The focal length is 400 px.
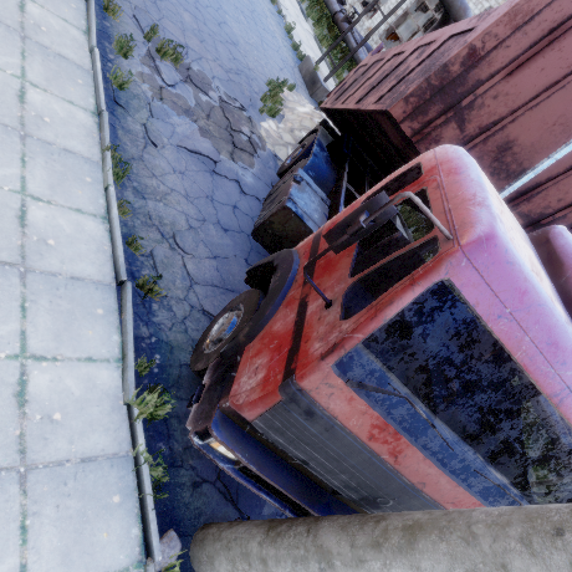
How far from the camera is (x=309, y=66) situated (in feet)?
51.1

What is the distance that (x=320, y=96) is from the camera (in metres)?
15.3

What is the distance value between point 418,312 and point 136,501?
3.66 m

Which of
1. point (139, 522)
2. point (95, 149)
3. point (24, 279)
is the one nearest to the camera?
point (139, 522)

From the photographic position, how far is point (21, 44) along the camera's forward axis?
225 inches

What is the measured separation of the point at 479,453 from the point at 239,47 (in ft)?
41.0

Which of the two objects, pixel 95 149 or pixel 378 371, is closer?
pixel 378 371

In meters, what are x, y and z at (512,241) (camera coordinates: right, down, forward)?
(1.46, -0.27, 2.66)

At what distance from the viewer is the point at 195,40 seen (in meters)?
10.2

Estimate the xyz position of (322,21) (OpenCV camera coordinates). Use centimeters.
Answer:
(203, -1499, 2387)

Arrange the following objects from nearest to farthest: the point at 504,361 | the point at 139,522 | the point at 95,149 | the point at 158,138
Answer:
1. the point at 139,522
2. the point at 504,361
3. the point at 95,149
4. the point at 158,138

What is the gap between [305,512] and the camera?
11.8 feet

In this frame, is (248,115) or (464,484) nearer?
(464,484)

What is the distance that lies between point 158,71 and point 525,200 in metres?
6.94

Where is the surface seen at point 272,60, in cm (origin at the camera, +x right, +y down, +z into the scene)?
(-48, -764, 1410)

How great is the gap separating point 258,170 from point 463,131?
15.8 feet

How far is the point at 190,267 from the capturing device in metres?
5.90

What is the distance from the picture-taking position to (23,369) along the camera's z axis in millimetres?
3575

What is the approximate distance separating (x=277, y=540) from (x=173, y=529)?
1.27 metres

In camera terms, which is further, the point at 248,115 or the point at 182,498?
the point at 248,115

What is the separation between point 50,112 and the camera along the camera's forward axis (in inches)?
215

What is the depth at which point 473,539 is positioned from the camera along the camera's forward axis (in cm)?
230

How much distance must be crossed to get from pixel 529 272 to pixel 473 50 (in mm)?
3243
